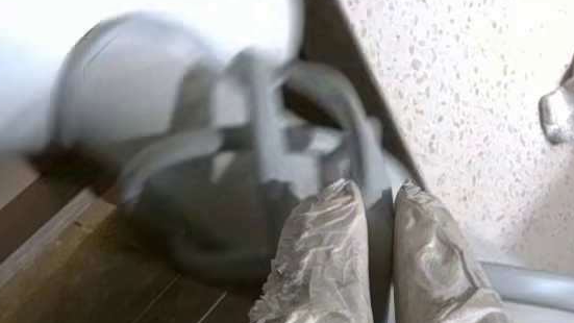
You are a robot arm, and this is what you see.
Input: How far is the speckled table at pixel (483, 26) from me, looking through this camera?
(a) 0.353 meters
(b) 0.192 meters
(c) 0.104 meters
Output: a
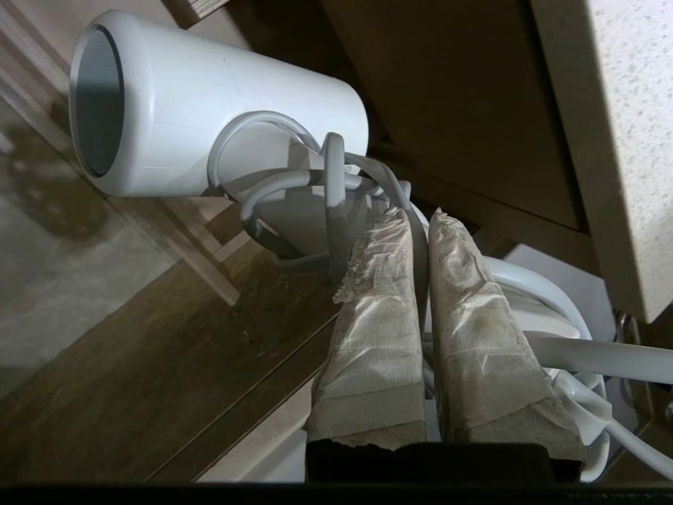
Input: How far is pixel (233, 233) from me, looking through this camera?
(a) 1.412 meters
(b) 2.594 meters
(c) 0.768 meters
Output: c
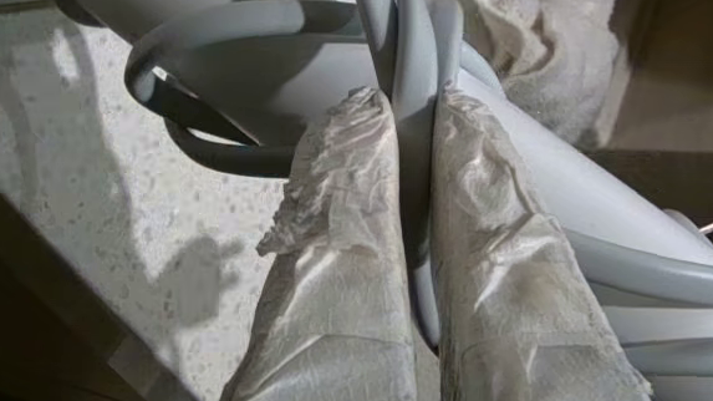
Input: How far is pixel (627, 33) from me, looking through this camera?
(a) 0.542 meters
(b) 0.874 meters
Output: a
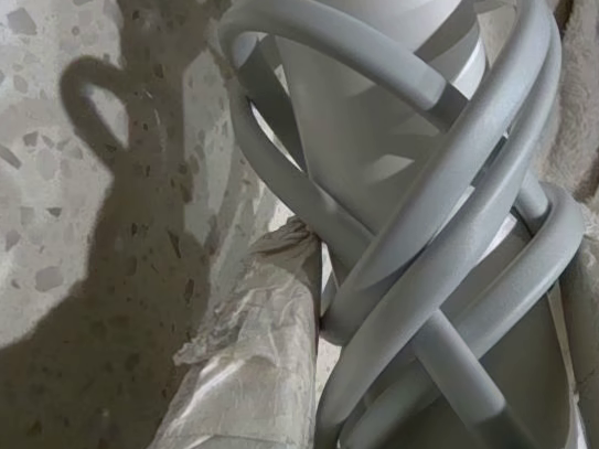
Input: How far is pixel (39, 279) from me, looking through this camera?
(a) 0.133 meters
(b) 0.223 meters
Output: a
